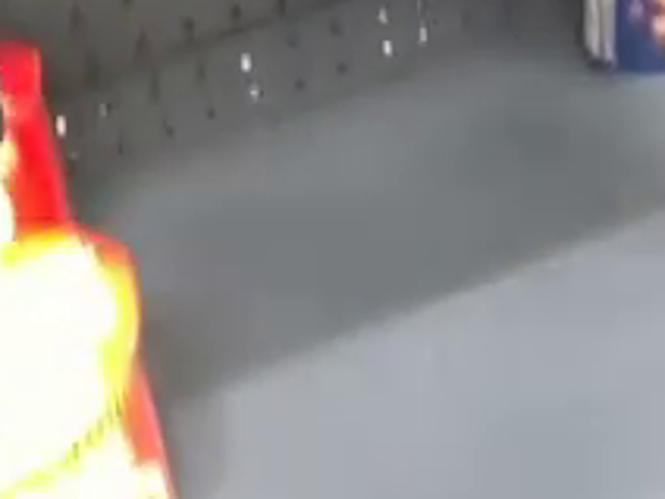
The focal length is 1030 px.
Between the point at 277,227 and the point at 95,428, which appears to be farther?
the point at 277,227

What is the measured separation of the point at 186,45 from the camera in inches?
19.66

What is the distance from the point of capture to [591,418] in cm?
36.5

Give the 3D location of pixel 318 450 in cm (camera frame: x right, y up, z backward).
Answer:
(-0.5, -7.0, -37.2)

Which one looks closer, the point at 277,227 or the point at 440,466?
the point at 440,466

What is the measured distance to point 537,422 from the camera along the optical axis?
0.367 m

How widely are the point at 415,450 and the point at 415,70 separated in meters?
0.247

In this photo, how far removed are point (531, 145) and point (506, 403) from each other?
0.154 metres

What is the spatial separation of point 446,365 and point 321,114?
0.608 ft

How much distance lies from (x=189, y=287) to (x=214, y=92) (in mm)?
118

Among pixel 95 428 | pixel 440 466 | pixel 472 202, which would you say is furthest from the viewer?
pixel 472 202

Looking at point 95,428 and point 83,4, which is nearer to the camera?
point 95,428

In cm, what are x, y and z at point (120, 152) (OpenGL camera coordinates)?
(-10.5, 4.9, -51.6)

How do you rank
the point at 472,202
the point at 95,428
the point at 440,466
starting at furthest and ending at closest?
the point at 472,202
the point at 440,466
the point at 95,428

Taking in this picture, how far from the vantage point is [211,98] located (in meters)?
0.518

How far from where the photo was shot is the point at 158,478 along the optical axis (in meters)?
0.307

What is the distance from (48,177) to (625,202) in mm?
240

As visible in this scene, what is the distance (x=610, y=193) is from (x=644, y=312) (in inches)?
2.88

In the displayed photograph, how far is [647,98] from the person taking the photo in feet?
1.642

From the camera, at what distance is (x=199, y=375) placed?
1.332 ft

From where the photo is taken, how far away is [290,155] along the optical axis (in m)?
0.509

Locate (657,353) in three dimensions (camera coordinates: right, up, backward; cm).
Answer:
(11.8, -3.7, -38.3)

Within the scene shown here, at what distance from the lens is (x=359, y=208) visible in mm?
469
